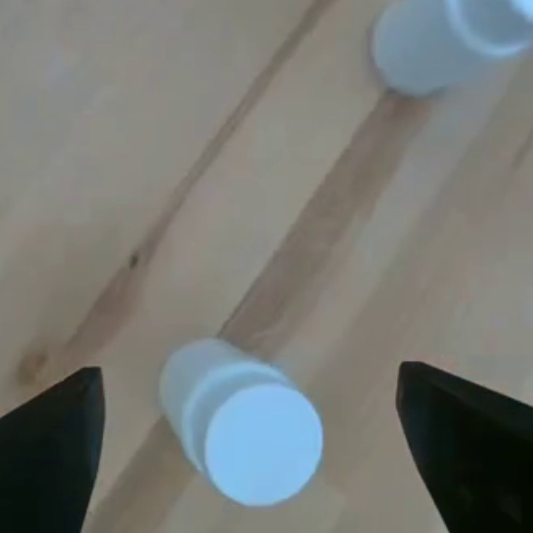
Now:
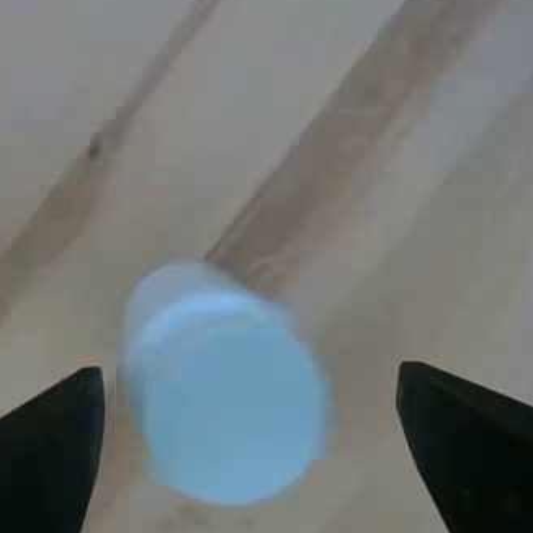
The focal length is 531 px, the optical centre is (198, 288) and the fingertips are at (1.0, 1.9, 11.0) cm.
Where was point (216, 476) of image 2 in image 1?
[245, 485]
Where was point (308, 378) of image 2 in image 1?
[306, 412]
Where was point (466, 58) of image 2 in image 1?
[395, 180]
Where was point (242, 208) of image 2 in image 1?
[242, 298]
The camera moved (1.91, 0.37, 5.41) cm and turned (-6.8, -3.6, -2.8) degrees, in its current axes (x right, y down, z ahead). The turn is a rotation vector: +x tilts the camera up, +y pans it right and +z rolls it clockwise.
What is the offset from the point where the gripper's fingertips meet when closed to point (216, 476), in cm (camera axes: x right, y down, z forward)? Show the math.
Match in image 1: (245, 485)
Lens distortion: small
Corrected for the turn = (245, 485) rotated by (6.8, 3.6, 2.8) degrees = (269, 420)
Parallax in y = 420 − 476 = -56 px
Pixels from centre = 420 − 288 = 132 px
Depth = (focal length × move down − pixels from centre × move ahead) ÷ parallax = (531 × 0.37 − 132 × 5.41) ÷ (-56) = (196.47 − 714.12) ÷ (-56) = -517.65 ÷ (-56) = 9.2 cm
Right of the camera = (x − centre x) × depth ÷ focal length = (216 − 198) × 9.2 ÷ 531 = 0.3 cm
Down from the camera = (y − centre y) × depth ÷ focal length = (476 − 288) × 9.2 ÷ 531 = 3.3 cm
From the fingertips = (right, down, depth) − fingertips = (0.3, 3.3, 9.2) − (1.0, 1.9, 11.0) = (-0.7, 1.4, -1.8) cm
Is that point where the fingertips would close? yes
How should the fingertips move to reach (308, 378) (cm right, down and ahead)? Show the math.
Match in image 1: (306, 412)
Lens distortion: small
Corrected for the turn = (306, 412) rotated by (6.8, 3.6, 2.8) degrees = (334, 354)
Parallax in x = 334 − 308 = 26 px
Pixels from centre = 334 − 198 = 136 px
Depth = (focal length × move right − pixels from centre × move ahead) ÷ parallax = (531 × 1.91 − 136 × 5.41) ÷ 26 = (1014.21 − 735.76) ÷ 26 = 278.45 ÷ 26 = 10.7 cm
Right of the camera = (x − centre x) × depth ÷ focal length = (308 − 198) × 10.7 ÷ 531 = 2.2 cm
Down from the camera = (y − centre y) × depth ÷ focal length = (378 − 288) × 10.7 ÷ 531 = 1.8 cm
From the fingertips = (right, down, depth) − fingertips = (2.2, 1.8, 10.7) − (1.0, 1.9, 11.0) = (1.2, -0.1, -0.3) cm
Is that point where the fingertips would close? yes
